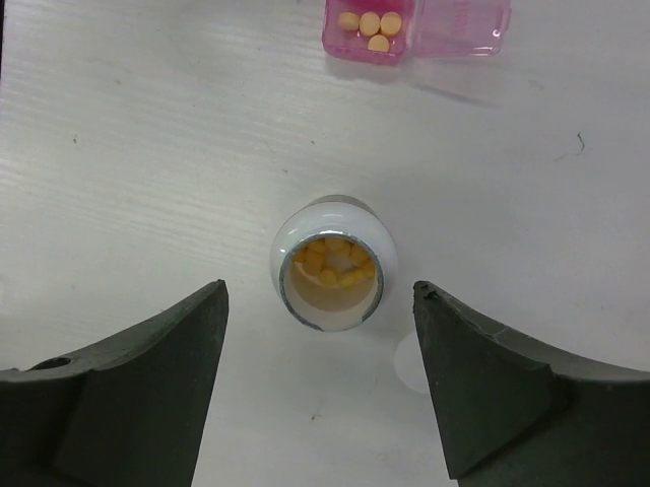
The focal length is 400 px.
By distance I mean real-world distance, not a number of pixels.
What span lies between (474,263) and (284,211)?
0.106 meters

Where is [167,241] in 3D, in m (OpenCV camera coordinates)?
(-0.088, -0.002, 0.220)

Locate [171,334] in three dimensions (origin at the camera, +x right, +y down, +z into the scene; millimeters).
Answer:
(-37, 21, 95)

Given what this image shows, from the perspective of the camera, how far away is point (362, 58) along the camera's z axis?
0.629ft

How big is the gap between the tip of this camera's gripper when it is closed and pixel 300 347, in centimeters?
8.9

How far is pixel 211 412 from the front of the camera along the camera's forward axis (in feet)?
0.778

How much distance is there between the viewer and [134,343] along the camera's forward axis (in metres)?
0.088

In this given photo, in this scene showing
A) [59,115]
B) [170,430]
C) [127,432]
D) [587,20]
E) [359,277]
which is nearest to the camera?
[127,432]

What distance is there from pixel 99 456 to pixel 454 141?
7.59 inches

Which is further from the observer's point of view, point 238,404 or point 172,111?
point 238,404

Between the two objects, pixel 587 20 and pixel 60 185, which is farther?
pixel 60 185

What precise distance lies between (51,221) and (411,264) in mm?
203

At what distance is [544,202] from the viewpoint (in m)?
0.205

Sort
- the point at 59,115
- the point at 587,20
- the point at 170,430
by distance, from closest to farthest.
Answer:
1. the point at 170,430
2. the point at 587,20
3. the point at 59,115

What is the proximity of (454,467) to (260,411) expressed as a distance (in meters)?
0.153

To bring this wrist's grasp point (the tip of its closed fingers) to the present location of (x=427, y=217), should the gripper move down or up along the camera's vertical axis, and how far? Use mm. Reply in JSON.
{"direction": "up", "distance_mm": 31}

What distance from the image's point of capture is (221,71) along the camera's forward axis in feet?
0.665

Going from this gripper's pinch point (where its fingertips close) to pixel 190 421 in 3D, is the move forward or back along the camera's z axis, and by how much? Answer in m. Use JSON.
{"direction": "back", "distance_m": 0.041}

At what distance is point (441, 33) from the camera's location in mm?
168

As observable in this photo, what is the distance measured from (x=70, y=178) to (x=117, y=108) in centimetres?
4.8

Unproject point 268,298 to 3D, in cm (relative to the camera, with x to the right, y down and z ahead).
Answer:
(-3.2, 3.0, 22.3)

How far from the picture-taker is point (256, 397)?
23.4 centimetres

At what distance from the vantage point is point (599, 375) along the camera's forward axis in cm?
6.2

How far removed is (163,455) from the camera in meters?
0.090

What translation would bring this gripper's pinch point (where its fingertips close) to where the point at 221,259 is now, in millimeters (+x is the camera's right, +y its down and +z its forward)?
(-55, -9, 71)

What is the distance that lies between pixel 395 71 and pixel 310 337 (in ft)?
0.488

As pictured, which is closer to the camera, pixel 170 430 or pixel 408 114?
pixel 170 430
